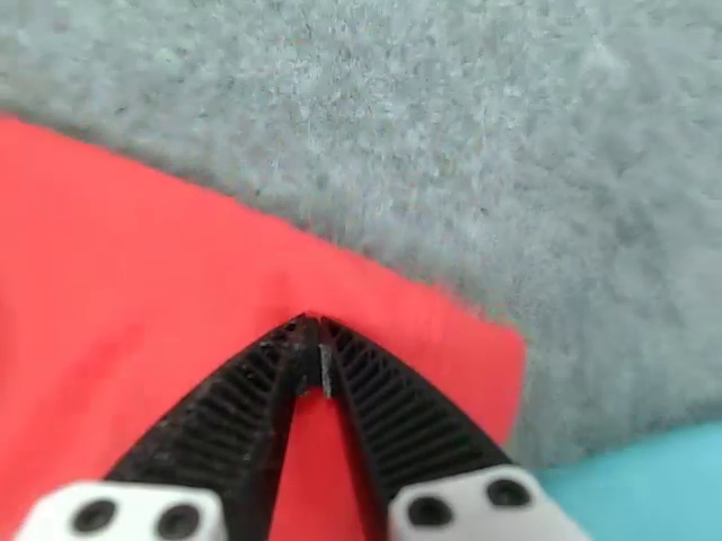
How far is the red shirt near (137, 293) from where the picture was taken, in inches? 5.3 inches
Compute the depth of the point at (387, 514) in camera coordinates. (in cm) 7.7 centimeters
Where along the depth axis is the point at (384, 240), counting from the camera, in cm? 15.4 centimeters
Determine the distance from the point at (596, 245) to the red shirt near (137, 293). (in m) 0.140 meters
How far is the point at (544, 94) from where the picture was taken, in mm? 161 millimeters
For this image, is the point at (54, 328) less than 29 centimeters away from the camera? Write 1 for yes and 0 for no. 1
